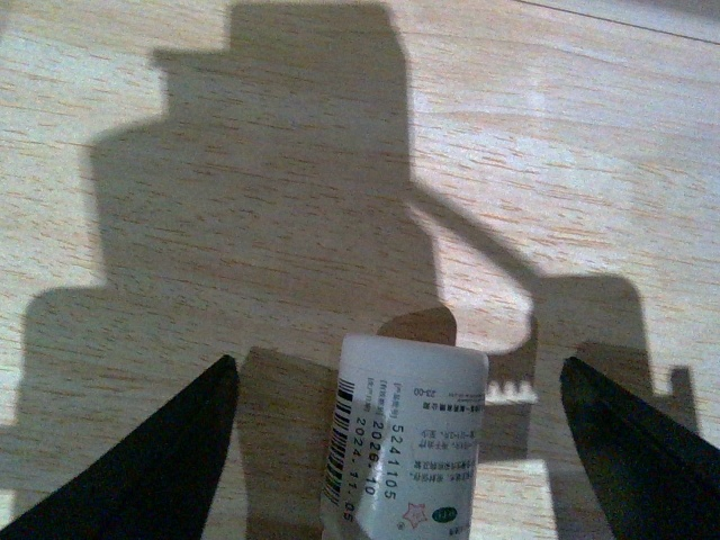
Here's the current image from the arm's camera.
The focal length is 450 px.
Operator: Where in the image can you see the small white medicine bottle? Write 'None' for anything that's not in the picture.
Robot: (x=404, y=444)
